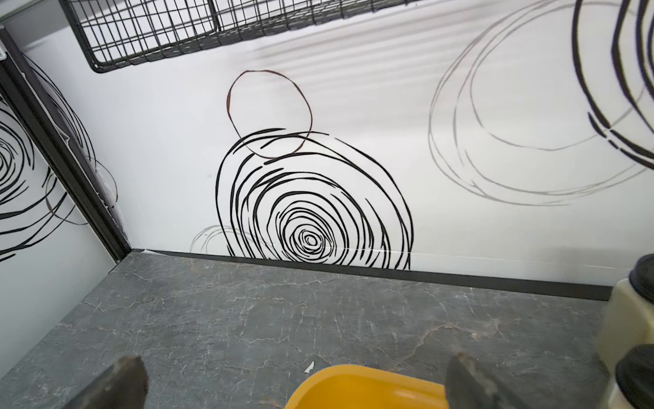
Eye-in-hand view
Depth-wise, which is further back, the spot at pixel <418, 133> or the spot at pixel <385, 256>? the spot at pixel <385, 256>
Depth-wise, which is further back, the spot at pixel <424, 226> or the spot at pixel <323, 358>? the spot at pixel <424, 226>
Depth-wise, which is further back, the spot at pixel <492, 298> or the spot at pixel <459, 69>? the spot at pixel <492, 298>
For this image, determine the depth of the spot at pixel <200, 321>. 41.4 centimetres
